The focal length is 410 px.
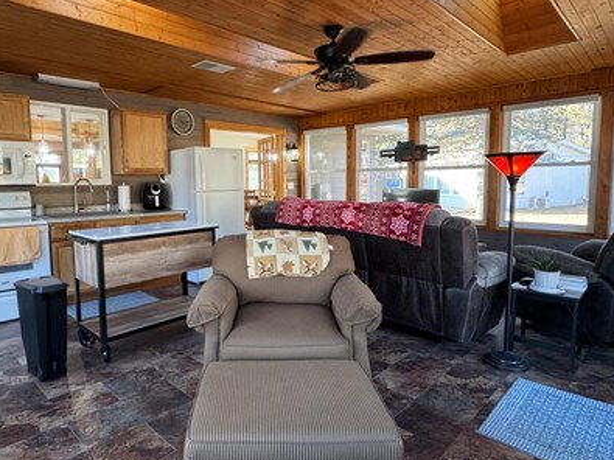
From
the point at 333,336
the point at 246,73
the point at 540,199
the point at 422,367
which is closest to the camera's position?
the point at 333,336

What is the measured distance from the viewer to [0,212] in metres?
3.97

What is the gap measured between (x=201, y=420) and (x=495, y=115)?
5644 millimetres

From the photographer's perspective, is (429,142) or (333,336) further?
(429,142)

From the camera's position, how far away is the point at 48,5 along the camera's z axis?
2.68 metres

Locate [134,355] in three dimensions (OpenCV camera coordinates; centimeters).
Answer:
(-132, 94, 302)

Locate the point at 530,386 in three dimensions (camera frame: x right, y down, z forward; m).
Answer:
(1.37, 0.97, 2.75)

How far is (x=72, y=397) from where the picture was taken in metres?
2.42

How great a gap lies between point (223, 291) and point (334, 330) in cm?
66

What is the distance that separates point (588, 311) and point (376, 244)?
5.27ft

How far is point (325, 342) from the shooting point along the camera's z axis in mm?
2137

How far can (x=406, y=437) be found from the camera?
2.17 meters

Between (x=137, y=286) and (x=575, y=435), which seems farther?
(x=137, y=286)

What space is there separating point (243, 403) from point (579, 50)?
4642 mm

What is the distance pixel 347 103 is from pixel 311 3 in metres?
3.75

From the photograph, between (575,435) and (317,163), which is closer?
(575,435)

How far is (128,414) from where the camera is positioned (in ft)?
7.42

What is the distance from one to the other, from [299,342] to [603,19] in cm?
360

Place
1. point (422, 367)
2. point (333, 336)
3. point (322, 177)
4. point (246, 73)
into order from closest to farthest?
point (333, 336) → point (422, 367) → point (246, 73) → point (322, 177)

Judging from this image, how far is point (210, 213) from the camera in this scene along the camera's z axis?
5296mm

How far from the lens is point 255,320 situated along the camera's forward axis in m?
2.31

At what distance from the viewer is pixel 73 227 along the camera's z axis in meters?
4.11

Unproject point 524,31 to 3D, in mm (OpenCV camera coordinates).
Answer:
(2004, -1865, 4015)
